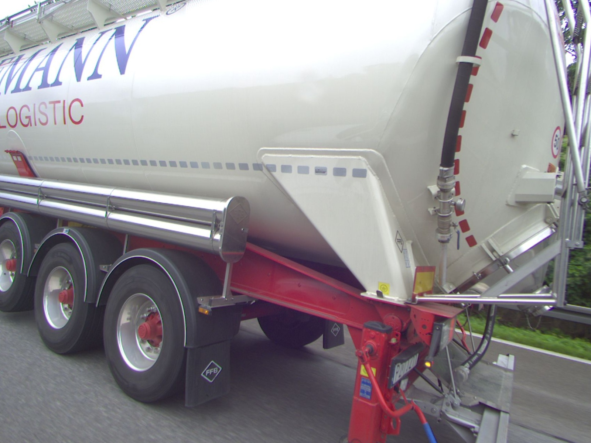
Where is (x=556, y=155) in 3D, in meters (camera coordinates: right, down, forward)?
(1.28, -0.31, 1.77)

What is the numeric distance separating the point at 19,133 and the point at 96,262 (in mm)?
2135

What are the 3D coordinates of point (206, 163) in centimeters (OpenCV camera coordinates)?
(-69, -43, 284)

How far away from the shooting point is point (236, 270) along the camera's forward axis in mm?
2560

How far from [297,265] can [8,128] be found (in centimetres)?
390

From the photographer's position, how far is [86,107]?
3.55 m

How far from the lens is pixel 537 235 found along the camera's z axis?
6.50ft

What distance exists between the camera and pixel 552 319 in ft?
7.34

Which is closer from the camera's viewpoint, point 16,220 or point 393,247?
point 393,247

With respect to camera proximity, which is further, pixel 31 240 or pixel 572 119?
pixel 31 240

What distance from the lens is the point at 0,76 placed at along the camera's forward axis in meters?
4.80

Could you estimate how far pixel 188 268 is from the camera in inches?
133

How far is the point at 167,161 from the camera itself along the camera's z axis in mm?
3076

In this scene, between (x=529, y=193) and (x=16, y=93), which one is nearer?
(x=529, y=193)

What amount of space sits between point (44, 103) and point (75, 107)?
0.65 meters

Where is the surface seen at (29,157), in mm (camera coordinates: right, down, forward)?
(-3259, -756, 4546)

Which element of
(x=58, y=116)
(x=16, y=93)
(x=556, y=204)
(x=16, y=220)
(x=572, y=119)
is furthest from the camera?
(x=16, y=220)

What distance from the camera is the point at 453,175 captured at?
5.90ft

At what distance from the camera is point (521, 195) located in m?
1.87

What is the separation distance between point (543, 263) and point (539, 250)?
0.27ft

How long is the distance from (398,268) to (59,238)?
3.29 meters

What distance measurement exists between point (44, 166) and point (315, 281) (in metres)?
3.75

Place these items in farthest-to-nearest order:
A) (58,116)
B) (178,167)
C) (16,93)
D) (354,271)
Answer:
(16,93) > (58,116) > (178,167) > (354,271)
